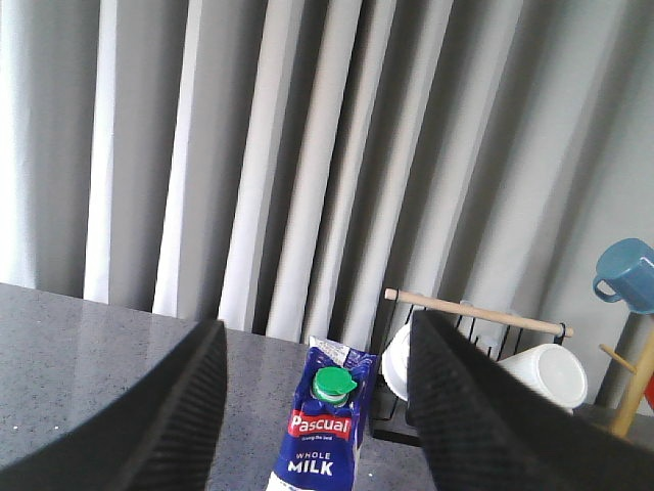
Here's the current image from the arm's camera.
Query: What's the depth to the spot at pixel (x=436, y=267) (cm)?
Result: roughly 78.4 cm
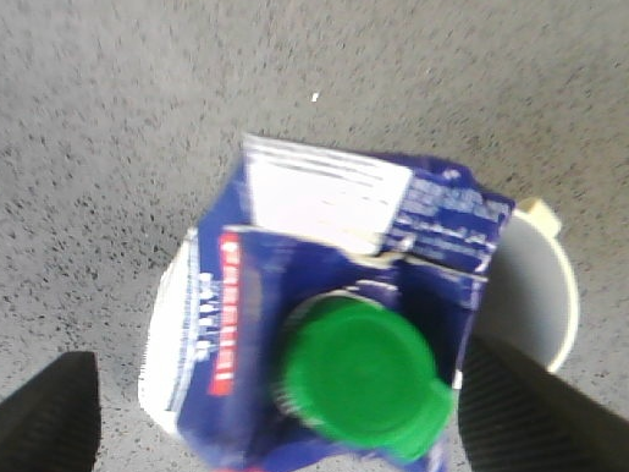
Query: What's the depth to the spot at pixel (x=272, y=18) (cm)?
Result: roughly 37.9 cm
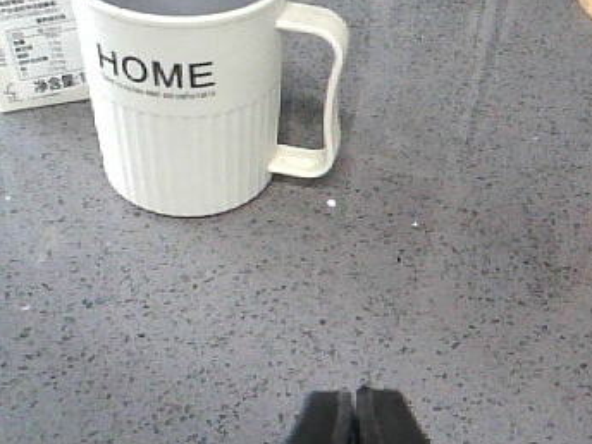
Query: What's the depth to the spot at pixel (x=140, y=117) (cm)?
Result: roughly 33.3 cm
